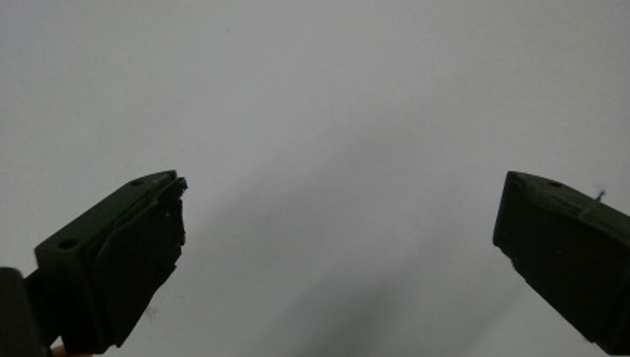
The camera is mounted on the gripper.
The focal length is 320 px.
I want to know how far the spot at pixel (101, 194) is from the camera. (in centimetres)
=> Roughly 18 cm
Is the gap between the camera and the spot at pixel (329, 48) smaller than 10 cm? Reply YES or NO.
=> NO
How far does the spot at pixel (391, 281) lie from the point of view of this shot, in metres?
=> Roughly 0.14 m
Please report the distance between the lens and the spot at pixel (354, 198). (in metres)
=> Roughly 0.16 m
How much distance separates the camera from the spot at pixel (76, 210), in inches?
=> Roughly 7 in
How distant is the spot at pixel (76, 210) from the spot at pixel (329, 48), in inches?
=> Roughly 7 in
